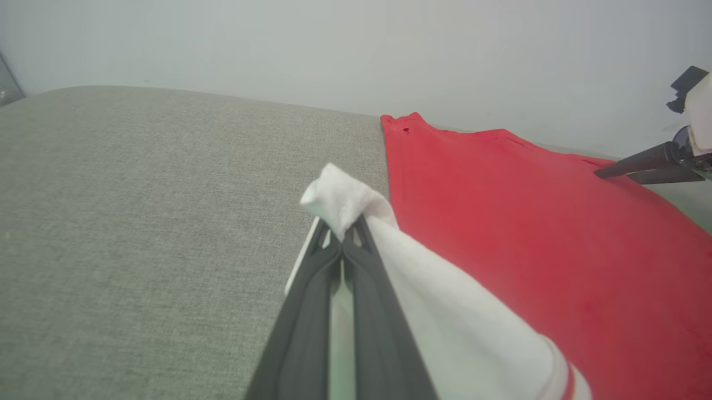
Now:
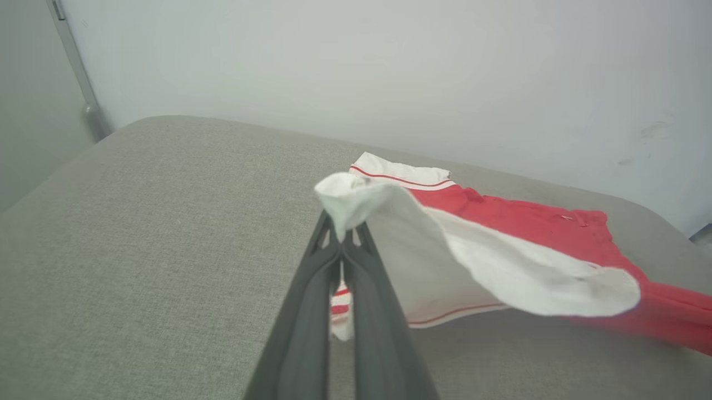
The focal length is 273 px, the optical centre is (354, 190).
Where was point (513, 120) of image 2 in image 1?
[541, 78]
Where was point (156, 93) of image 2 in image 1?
[86, 66]
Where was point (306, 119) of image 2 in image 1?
[278, 88]
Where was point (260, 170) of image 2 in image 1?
[184, 145]
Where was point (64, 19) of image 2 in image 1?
out of view
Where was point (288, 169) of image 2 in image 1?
[232, 141]
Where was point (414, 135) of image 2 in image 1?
[416, 103]
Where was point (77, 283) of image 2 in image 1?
out of view
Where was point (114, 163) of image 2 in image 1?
out of view
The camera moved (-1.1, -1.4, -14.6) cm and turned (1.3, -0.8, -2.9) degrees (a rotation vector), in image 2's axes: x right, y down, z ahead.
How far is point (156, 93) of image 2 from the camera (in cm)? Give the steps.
Same point in image 1: (86, 66)
Lens distortion: too large to triangulate
Depth by eye ≈ 66.0 cm
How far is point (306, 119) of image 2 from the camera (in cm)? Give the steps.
Same point in image 1: (278, 88)
Lens distortion: small
With the camera's turn undone = (278, 88) rotated by (-1.3, 0.8, 2.9) degrees = (288, 92)
Disparity in y = 92 - 119 = -27 px
Pixels from centre = 92 - 190 = -98 px
Depth = (focal length × move down - pixels from centre × move ahead) / disparity = (273 × (-1.4) - (-98) × (-14.6)) / (-27) = (-382.2 - 1430.8) / (-27) = -1813 / (-27) = 67.1 cm
